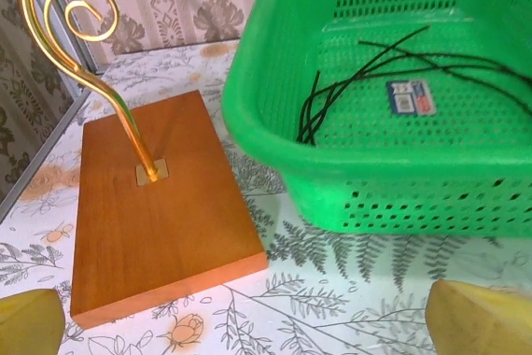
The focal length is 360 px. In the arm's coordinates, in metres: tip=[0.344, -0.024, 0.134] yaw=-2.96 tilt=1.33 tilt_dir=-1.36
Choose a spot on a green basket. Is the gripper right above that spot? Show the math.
Green basket: pixel (450, 172)
Where the gripper would land: below the image
Offset right in the image ≈ 0.080 m
Offset up in the image ≈ 0.058 m
Image right, in the arm's axes = (cos(yaw), sin(yaw)) = (cos(-2.96), sin(-2.96)) = (-0.984, -0.181)
Image up, in the arm's axes = (-sin(yaw), cos(yaw)) = (0.181, -0.984)
Move = offset right × image right + offset up × image up = 0.080 × (-0.984, -0.181) + 0.058 × (0.181, -0.984) = (-0.068, -0.072) m
Goal = tip + move = (0.344, -0.024) + (-0.068, -0.072) = (0.276, -0.096) m
Length of the move = √((-0.068)² + (-0.072)²) = 0.099 m
Lined up (within 0.02 m)? 0.099 ≥ 0.02, so no
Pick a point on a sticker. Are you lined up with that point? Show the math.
Sticker: pixel (411, 95)
Where the gripper would land: below the image
Offset right in the image ≈ 0.142 m
Offset up in the image ≈ 0.239 m
Image right, in the arm's axes = (cos(yaw), sin(yaw)) = (cos(-2.96), sin(-2.96)) = (-0.984, -0.181)
Image up, in the arm's axes = (-sin(yaw), cos(yaw)) = (0.181, -0.984)
Move = offset right × image right + offset up × image up = 0.142 × (-0.984, -0.181) + 0.239 × (0.181, -0.984) = (-0.096, -0.261) m
Goal = tip + move = (0.344, -0.024) + (-0.096, -0.261) = (0.248, -0.285) m
Length of the move = √((-0.096)² + (-0.261)²) = 0.278 m
Lined up (within 0.02 m)? 0.278 ≥ 0.02, so no
